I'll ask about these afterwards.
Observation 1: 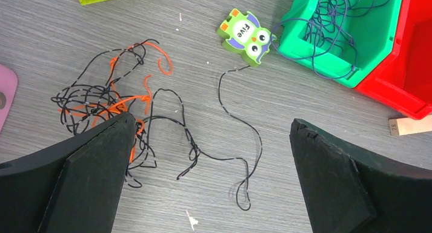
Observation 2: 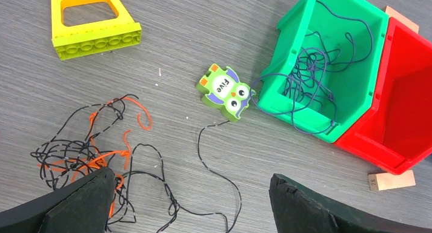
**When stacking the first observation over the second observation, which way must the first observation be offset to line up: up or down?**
Down

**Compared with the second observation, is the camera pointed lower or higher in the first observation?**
Lower

